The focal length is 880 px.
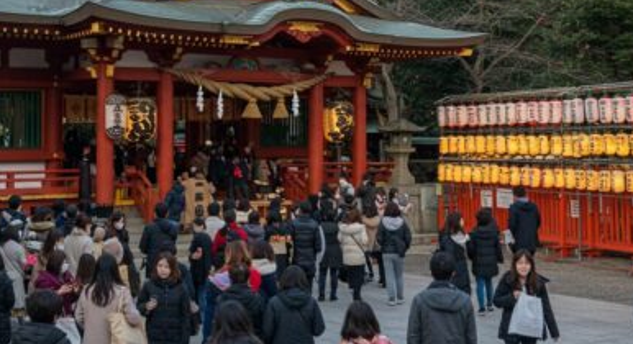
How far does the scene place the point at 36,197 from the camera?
60.1 feet

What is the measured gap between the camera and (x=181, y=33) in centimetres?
1784

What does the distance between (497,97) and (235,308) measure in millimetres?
16135

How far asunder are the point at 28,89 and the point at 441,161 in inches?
410

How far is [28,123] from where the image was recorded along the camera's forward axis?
754 inches

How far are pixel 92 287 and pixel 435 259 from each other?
2.72 meters

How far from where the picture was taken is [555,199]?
65.1 feet

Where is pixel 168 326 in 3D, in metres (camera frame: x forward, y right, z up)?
(7.37, -1.25, -1.31)

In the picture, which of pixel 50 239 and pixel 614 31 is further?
pixel 614 31

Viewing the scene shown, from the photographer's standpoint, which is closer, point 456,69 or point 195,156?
point 195,156

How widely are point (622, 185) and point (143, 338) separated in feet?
42.4

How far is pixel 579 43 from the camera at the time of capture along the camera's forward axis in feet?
83.5

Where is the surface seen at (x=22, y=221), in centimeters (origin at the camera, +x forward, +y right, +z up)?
(1187, -406, -70)

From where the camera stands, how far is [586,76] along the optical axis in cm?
2554

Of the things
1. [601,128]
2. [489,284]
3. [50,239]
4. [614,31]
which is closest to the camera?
[50,239]

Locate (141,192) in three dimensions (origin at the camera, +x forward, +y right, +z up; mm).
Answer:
(18608, -3746, -443)

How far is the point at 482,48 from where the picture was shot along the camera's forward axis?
27545mm

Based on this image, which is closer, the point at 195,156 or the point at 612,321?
the point at 612,321

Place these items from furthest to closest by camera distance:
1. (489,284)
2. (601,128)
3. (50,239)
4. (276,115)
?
(276,115)
(601,128)
(489,284)
(50,239)

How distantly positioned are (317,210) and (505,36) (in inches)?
684

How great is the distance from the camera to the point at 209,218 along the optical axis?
11855mm

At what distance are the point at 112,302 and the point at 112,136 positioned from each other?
11.4 m

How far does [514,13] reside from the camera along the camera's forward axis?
1060 inches
